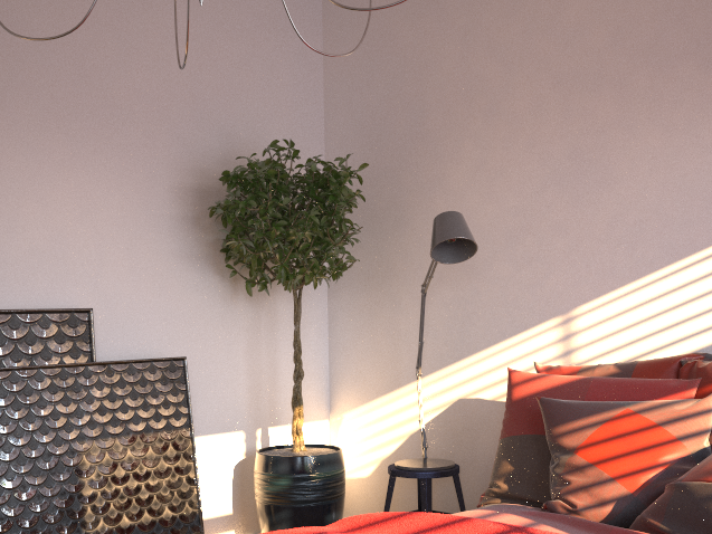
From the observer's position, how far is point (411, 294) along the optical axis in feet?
16.3

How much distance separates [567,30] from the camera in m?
4.38

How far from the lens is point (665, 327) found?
401 cm

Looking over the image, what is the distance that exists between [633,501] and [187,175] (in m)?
2.64

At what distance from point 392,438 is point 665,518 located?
2279 mm

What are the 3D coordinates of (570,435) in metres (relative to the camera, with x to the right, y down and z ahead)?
(0.74, 0.58, 3.38)

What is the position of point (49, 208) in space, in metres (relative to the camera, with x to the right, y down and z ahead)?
(-1.30, -0.25, 4.24)

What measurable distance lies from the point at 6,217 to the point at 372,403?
6.76 ft

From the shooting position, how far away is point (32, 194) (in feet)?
13.8

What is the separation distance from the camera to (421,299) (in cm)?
456

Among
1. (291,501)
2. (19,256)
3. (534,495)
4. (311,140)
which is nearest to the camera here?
(534,495)

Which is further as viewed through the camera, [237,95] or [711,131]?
[237,95]

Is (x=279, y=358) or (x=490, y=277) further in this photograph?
(x=279, y=358)

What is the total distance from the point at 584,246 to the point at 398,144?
120 centimetres

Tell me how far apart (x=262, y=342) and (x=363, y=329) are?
55cm

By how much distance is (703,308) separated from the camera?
3.91 m

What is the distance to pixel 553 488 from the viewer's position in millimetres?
3306

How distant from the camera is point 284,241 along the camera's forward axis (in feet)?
15.6

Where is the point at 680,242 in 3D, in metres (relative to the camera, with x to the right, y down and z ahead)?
(1.30, -0.09, 3.98)

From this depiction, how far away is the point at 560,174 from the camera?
173 inches

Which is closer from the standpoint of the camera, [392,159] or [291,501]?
[291,501]

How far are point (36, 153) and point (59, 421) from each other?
113 centimetres

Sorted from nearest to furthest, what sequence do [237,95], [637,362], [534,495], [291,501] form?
[534,495], [637,362], [291,501], [237,95]
